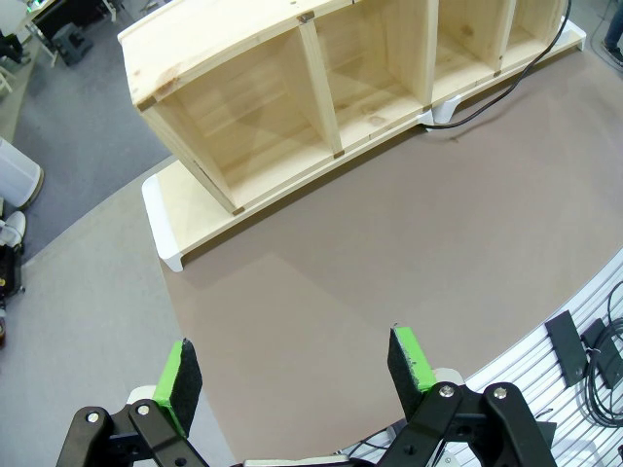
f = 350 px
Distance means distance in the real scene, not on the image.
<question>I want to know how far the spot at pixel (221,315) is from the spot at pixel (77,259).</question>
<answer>It comes to 66.0 inches.</answer>
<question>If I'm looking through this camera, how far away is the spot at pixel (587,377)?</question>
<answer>Roughly 19.9 inches.</answer>
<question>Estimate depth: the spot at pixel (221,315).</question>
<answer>Around 22.7 inches.</answer>
